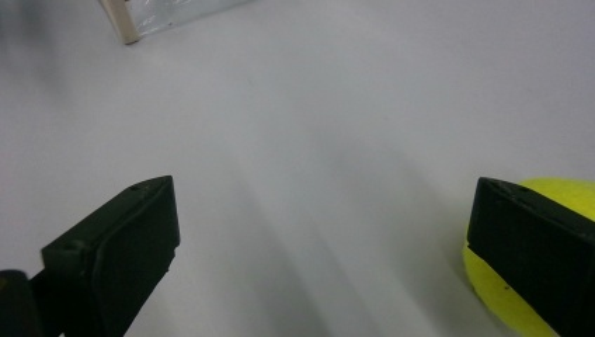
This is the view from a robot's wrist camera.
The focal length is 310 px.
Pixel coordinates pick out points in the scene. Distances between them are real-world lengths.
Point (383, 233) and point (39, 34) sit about 26.9 centimeters from each other.
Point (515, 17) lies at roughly 23.8 centimeters from the camera.
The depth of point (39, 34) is 21.7 centimeters.
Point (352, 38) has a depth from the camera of 22.3 centimeters.
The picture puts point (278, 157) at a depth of 17.7 centimeters.
